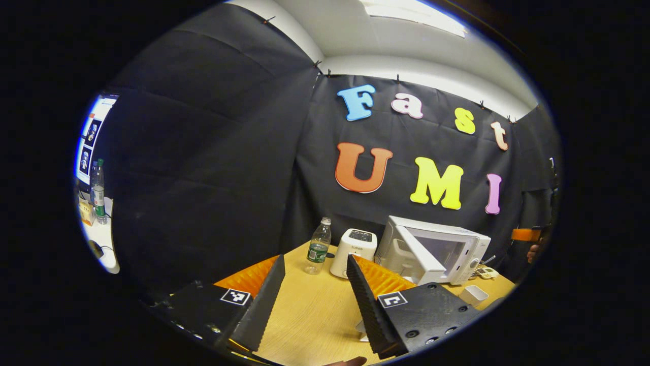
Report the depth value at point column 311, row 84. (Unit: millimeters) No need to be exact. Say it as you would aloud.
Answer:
eight hundred sixty-four millimetres
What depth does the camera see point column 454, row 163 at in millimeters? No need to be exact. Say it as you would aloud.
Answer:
six hundred ninety-five millimetres
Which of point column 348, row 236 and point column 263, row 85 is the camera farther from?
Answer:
point column 263, row 85
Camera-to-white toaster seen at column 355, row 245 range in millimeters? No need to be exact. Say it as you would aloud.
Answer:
four hundred twenty-five millimetres
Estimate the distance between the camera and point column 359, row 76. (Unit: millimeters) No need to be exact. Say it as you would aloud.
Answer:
eight hundred ninety-three millimetres
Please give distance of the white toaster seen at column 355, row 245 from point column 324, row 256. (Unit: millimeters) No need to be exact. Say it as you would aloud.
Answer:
ninety-nine millimetres
